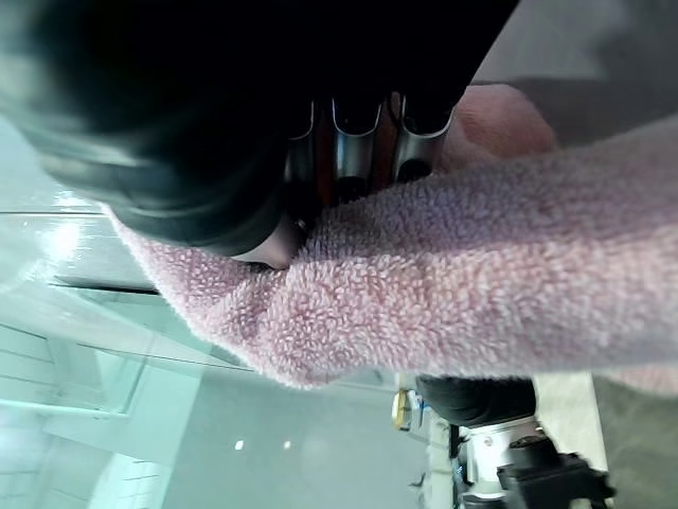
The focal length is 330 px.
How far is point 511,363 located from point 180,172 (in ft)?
0.328

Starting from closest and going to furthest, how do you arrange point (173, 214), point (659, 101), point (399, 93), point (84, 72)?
point (84, 72) < point (173, 214) < point (399, 93) < point (659, 101)

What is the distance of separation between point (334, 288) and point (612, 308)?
0.078 meters

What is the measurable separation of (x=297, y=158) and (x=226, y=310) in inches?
1.80

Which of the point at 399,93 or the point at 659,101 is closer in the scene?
the point at 399,93

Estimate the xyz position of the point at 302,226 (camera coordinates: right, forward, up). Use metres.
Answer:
(-0.006, 0.101, 0.013)

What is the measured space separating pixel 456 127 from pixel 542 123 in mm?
44

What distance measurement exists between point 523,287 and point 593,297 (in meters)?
0.018

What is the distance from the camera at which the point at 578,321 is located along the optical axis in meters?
0.098

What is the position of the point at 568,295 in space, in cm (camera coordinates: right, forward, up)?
(7.1, 9.7, -0.7)

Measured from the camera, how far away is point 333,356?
8.7cm

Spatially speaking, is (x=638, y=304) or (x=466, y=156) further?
(x=466, y=156)

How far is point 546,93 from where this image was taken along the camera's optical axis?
0.145m

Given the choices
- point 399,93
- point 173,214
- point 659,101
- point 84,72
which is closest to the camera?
point 84,72

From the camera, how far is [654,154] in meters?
0.093

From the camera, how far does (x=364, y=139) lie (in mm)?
97

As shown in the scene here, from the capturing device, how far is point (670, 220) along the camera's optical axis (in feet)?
0.293

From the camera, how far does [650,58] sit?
4.79 inches

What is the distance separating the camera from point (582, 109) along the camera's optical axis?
0.485 feet

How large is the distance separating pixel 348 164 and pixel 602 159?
0.253 feet

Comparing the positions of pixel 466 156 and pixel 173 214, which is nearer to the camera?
pixel 173 214

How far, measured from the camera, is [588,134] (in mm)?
158

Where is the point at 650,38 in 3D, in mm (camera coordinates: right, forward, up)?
(117, 115, 82)
